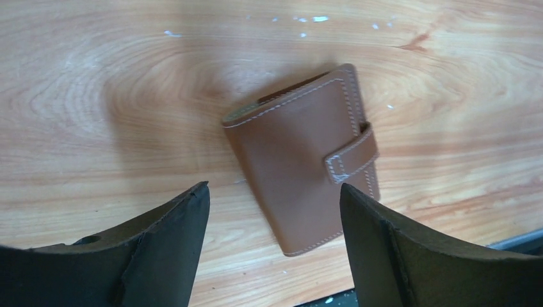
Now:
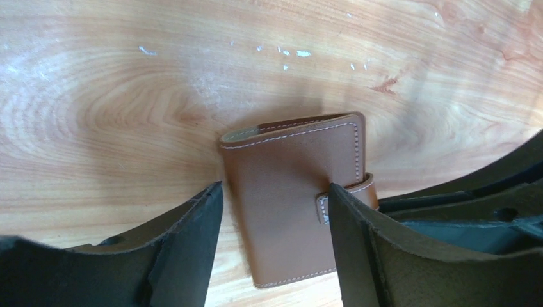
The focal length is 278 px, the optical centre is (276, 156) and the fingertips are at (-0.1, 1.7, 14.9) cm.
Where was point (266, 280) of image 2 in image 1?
[293, 249]
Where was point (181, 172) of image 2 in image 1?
[213, 143]
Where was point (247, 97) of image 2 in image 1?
[267, 68]
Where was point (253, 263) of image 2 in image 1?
[278, 234]
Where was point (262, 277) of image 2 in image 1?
[289, 247]
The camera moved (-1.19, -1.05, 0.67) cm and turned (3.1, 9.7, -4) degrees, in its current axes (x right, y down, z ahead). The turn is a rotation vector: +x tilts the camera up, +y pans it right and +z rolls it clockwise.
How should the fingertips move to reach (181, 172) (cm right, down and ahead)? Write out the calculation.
Same point in image 1: (213, 143)
Lens distortion: small
With the camera's turn undone = (213, 143) rotated by (-3.1, -9.7, 4) degrees = (162, 151)
Parallax in y = 151 - 172 = -21 px
Pixels from centre = 151 - 156 = -5 px
Depth = (focal length * move down - pixels from centre * move ahead) / parallax = (278 * (-1.05) - (-5) * 0.67) / (-21) = (-291.9 - (-3.35)) / (-21) = -288.55 / (-21) = 13.7 cm
Right of the camera = (x - centre x) * depth / focal length = (181 - 276) * 13.7 / 278 = -4.7 cm
Down from the camera = (y - centre y) * depth / focal length = (172 - 156) * 13.7 / 278 = 0.8 cm
Offset = (right, down, depth) - fingertips = (-4.7, 0.8, 13.7) - (-0.1, 1.7, 14.9) = (-4.6, -0.9, -1.2) cm
Would the fingertips close on that exact spot? maybe
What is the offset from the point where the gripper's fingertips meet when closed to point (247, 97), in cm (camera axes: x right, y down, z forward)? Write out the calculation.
Same point in image 1: (267, 68)
Lens distortion: small
With the camera's turn undone = (267, 68) rotated by (-3.1, -9.7, 4) degrees = (225, 81)
Parallax in x = 225 - 247 = -22 px
Pixels from centre = 225 - 276 = -51 px
Depth = (focal length * move right - pixels from centre * move ahead) / parallax = (278 * (-1.19) - (-51) * 0.67) / (-22) = (-330.82 - (-34.17)) / (-22) = -296.65 / (-22) = 13.5 cm
Right of the camera = (x - centre x) * depth / focal length = (247 - 276) * 13.5 / 278 = -1.4 cm
Down from the camera = (y - centre y) * depth / focal length = (97 - 156) * 13.5 / 278 = -2.9 cm
Offset = (right, down, depth) - fingertips = (-1.4, -2.9, 13.5) - (-0.1, 1.7, 14.9) = (-1.3, -4.6, -1.4) cm
Would the fingertips close on that exact spot? no
